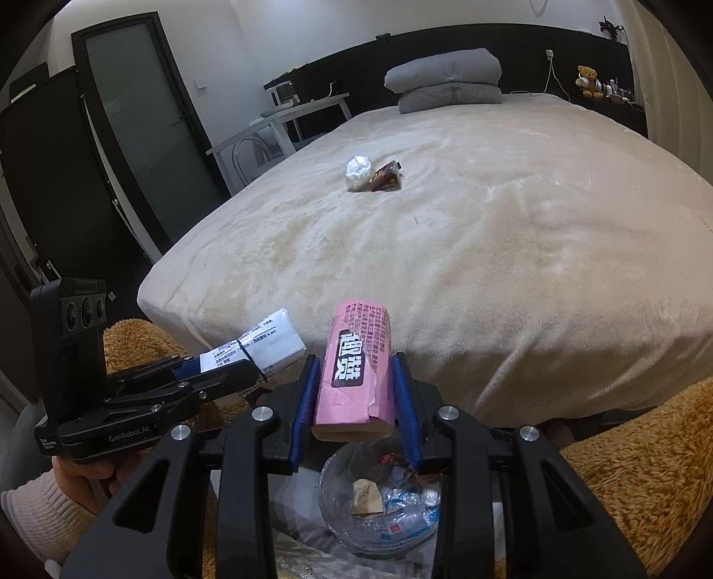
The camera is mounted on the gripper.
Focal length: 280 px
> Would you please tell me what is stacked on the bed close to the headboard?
Two folded grey pillows or cushions are stacked on the bed near the headboard.
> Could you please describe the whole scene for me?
This is a bedroom with a large bed covered by a cream blanket, a dark headboard and a door with a frosted panel on the left. In the foreground, one black gripper holds a pink box while another on the left holds a white package. A clear container with rubbish in it sits below, and a teddy bear is on the shelf by the headboard.
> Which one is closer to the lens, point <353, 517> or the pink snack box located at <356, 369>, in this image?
the pink snack box located at <356, 369>
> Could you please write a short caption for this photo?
A gripper holds a pink box above a clear bin at the foot of a bed.
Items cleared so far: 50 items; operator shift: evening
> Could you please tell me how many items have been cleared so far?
50 items
